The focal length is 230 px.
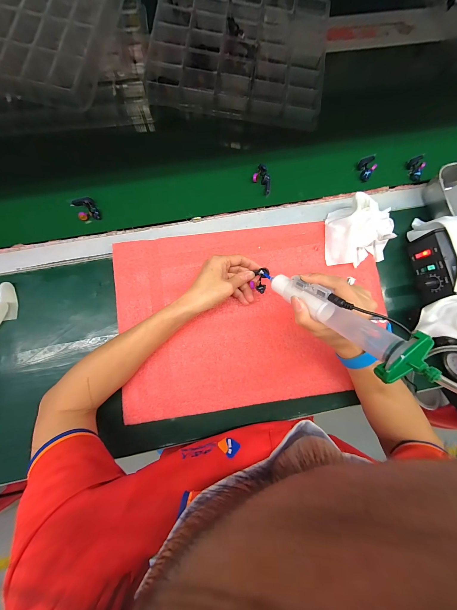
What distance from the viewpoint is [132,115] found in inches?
17.88

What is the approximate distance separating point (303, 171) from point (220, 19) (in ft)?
1.409

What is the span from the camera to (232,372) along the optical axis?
0.336m

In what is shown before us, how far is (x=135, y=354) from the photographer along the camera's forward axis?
29.4 cm

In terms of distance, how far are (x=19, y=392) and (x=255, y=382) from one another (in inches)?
13.72

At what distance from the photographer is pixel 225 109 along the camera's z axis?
1.297 ft

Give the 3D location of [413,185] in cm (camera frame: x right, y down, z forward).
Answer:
(33.2, -21.5, 40.7)

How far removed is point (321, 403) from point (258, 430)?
0.109 metres

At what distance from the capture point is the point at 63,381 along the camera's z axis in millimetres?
287

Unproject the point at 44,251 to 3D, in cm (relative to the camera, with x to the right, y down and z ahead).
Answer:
(-29.5, -8.6, 36.3)

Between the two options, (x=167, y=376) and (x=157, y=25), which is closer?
(x=167, y=376)

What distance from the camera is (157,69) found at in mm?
374

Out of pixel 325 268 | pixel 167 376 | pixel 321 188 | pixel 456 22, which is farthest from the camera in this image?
pixel 321 188

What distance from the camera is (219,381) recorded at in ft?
1.094

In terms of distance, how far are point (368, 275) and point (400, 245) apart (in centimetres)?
9.3

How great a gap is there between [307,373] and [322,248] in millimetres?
200

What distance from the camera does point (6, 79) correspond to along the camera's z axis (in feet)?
1.069

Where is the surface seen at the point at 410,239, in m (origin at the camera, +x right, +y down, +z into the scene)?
(0.297, -0.107, 0.371)

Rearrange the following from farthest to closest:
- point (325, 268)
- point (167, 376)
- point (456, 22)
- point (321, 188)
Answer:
point (321, 188) → point (456, 22) → point (325, 268) → point (167, 376)

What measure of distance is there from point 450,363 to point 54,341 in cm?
60.4

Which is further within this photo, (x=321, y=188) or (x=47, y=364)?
(x=321, y=188)

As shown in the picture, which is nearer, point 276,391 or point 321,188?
point 276,391

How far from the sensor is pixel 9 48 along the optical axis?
0.331 m
